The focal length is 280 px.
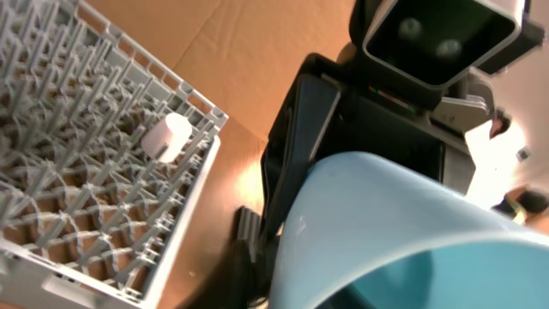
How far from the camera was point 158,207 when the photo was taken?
1.704ft

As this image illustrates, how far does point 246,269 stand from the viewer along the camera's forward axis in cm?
7.5

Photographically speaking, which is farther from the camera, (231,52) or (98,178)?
(231,52)

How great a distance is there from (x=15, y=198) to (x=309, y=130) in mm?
437

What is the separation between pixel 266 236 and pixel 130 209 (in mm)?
450

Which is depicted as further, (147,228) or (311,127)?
(147,228)

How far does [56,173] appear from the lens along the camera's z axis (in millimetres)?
419

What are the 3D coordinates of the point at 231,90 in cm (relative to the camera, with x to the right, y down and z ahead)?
(-14.5, -20.5, 88.7)

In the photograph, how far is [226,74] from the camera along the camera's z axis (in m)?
0.857

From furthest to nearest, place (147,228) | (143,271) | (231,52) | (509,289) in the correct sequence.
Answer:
1. (231,52)
2. (147,228)
3. (143,271)
4. (509,289)

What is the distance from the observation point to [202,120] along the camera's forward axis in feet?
2.361

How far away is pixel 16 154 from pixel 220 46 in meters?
0.562

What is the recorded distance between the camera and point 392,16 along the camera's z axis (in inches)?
4.50

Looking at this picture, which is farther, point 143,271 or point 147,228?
point 147,228

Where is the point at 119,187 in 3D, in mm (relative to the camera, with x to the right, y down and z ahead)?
(-272, 56, 479)

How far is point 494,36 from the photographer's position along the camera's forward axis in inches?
3.98

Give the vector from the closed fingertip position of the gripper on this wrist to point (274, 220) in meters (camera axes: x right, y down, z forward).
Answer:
(0.000, -0.008, 0.017)

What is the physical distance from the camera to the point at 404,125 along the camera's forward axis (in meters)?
0.141

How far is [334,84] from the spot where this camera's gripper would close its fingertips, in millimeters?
85

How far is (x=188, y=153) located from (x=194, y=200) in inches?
5.14

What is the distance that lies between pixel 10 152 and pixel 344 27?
2.497ft

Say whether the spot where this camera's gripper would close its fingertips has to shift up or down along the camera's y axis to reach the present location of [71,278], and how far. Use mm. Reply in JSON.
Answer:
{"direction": "down", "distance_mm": 96}

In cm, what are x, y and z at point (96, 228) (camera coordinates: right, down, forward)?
(-27.7, 11.3, 42.4)

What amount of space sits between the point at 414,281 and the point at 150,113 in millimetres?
646

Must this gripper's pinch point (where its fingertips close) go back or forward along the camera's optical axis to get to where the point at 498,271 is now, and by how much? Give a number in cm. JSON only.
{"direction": "back", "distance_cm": 2.0}

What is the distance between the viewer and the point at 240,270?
0.235 ft

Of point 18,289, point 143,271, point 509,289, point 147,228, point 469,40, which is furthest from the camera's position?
point 147,228
